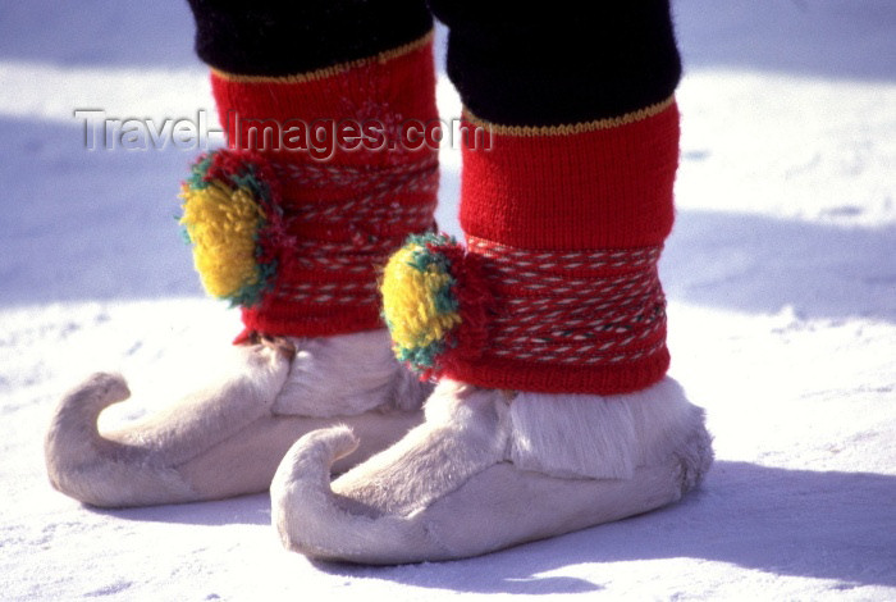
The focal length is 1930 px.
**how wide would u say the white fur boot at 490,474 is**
I'd say 0.10 meters.

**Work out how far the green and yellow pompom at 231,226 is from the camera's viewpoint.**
I'd estimate 1.31 meters.

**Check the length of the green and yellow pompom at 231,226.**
Estimated 0.11 meters.

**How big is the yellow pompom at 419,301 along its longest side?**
I make the yellow pompom at 419,301 about 0.08 meters.

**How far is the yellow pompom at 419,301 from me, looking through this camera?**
Around 1.21 meters.

